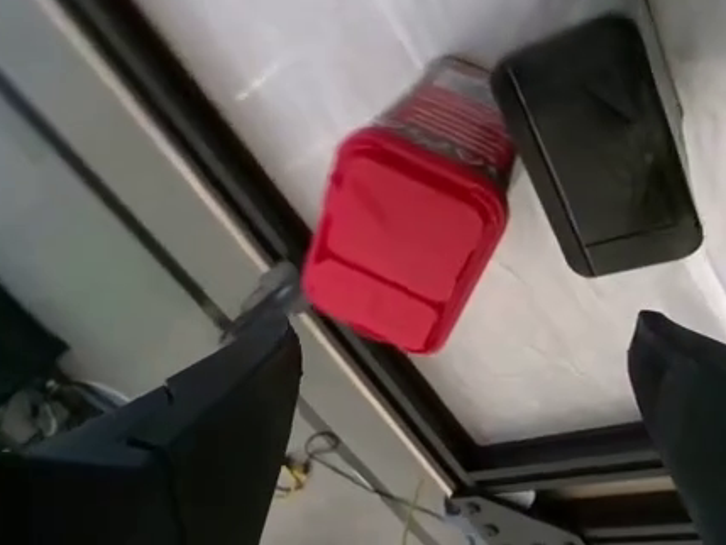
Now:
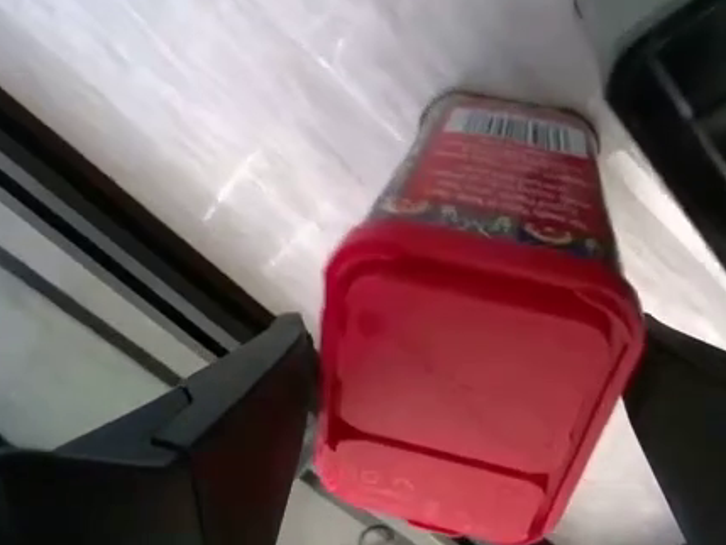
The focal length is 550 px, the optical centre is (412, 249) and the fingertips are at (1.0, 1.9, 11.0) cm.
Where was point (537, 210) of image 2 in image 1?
[468, 144]
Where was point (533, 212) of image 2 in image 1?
[465, 144]
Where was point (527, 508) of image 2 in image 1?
[425, 325]
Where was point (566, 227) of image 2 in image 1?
[481, 157]
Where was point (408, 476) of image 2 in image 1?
[358, 290]
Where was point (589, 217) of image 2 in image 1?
[500, 157]
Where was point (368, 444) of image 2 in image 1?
[339, 265]
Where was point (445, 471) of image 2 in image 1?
[381, 291]
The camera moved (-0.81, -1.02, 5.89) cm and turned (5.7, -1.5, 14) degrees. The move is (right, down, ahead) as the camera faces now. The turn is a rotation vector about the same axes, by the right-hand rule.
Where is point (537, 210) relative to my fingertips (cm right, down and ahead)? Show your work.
Same point in image 1: (468, 144)
Lens distortion: small
Corrected for the turn = (468, 144) rotated by (-5.7, 1.5, -14) degrees = (461, 187)
Shift in x = 461 - 537 = -76 px
Pixels from centre = 461 - 412 = 49 px
Depth = (focal length * move right - pixels from centre * move ahead) / shift = (550 * (-0.81) - 49 * 5.89) / (-76) = (-445.5 - 288.61) / (-76) = -734.11 / (-76) = 9.7 cm
Right of the camera = (x - centre x) * depth / focal length = (537 - 412) * 9.7 / 550 = 2.2 cm
Down from the camera = (y - centre y) * depth / focal length = (210 - 249) * 9.7 / 550 = -0.7 cm
Offset = (right, down, depth) - fingertips = (2.2, -0.7, 9.7) - (1.0, 1.9, 11.0) = (1.2, -2.6, -1.3) cm
Between the fingers? no
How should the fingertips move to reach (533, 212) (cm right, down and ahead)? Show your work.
Same point in image 1: (465, 144)
Lens distortion: small
Corrected for the turn = (465, 144) rotated by (-5.7, 1.5, -14) degrees = (458, 188)
Shift in x = 458 - 533 = -75 px
Pixels from centre = 458 - 412 = 46 px
Depth = (focal length * move right - pixels from centre * move ahead) / shift = (550 * (-0.81) - 46 * 5.89) / (-75) = (-445.5 - 270.94) / (-75) = -716.44 / (-75) = 9.6 cm
Right of the camera = (x - centre x) * depth / focal length = (533 - 412) * 9.6 / 550 = 2.1 cm
Down from the camera = (y - centre y) * depth / focal length = (212 - 249) * 9.6 / 550 = -0.6 cm
Offset = (right, down, depth) - fingertips = (2.1, -0.6, 9.6) - (1.0, 1.9, 11.0) = (1.1, -2.5, -1.4) cm
Between the fingers? no
